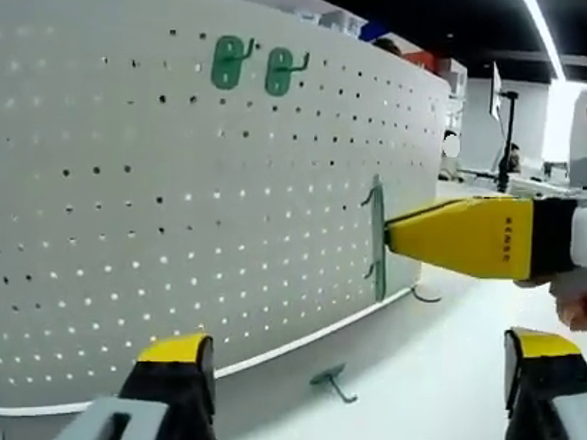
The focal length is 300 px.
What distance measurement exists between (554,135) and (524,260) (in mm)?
5639

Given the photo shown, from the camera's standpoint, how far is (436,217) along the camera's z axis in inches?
3.52

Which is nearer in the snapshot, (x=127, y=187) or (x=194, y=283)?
(x=127, y=187)

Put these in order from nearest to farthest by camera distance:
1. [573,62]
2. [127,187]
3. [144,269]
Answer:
[127,187], [144,269], [573,62]

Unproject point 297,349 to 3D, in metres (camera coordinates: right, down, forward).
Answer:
(0.000, 0.166, 0.366)

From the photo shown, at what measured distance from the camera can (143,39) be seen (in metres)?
0.176

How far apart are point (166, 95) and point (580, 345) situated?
0.621 m

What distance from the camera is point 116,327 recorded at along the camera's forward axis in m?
0.227

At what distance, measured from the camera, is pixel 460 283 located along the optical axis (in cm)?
52.8

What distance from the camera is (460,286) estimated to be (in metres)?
0.515

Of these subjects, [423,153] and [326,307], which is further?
[423,153]

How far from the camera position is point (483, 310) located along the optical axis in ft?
1.401

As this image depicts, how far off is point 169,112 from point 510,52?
528.1cm

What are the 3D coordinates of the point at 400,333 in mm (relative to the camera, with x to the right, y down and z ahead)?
(146, 166, 393)

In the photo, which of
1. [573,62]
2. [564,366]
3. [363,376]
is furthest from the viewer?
[573,62]

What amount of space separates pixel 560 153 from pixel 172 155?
559.7 centimetres

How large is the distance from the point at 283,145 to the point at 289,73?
67 millimetres

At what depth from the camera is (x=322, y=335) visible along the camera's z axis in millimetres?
393

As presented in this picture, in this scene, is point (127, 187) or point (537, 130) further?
point (537, 130)

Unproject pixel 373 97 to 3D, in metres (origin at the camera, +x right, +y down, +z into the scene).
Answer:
(0.090, -0.143, 0.324)

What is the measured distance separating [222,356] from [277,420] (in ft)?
0.301

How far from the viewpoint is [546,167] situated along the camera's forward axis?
2784mm

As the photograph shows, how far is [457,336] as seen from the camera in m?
0.371
